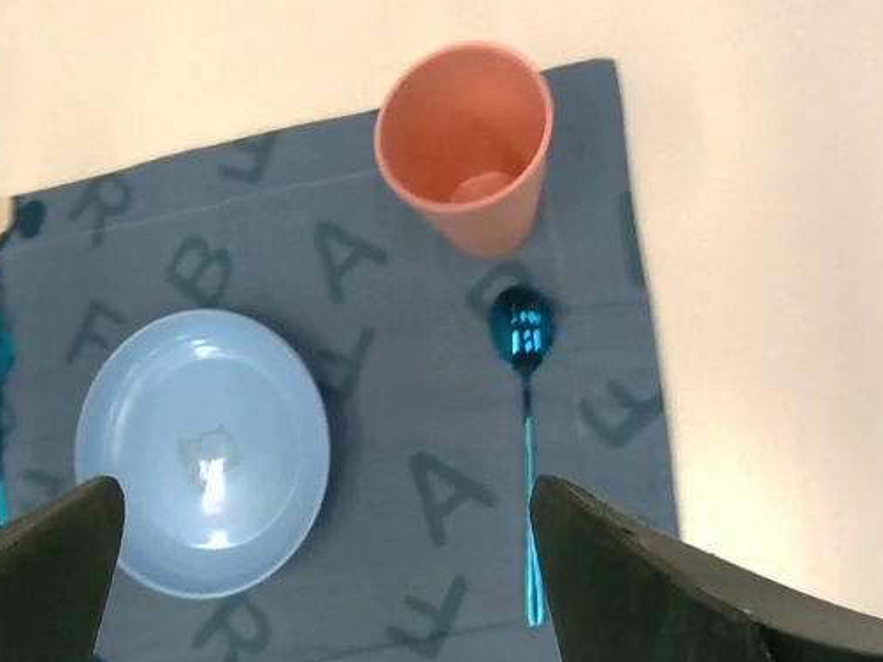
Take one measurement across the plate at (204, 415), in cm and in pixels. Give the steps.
Actual size ≈ 19.8 cm
Opposite edges: (145, 327), (267, 576)
Apparent size = √((267 - 145)² + (576 - 327)²) = 277 px
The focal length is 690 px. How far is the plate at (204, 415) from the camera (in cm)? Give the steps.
Depth = focal length · actual size / apparent size = 690 · 19.8 / 277 = 49.3 cm
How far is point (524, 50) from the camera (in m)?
0.462
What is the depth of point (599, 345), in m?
0.422
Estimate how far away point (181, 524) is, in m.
0.500
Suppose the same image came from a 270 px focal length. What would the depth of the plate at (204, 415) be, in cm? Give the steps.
Depth = focal length · actual size / apparent size = 270 · 19.8 / 277 = 19.3 cm
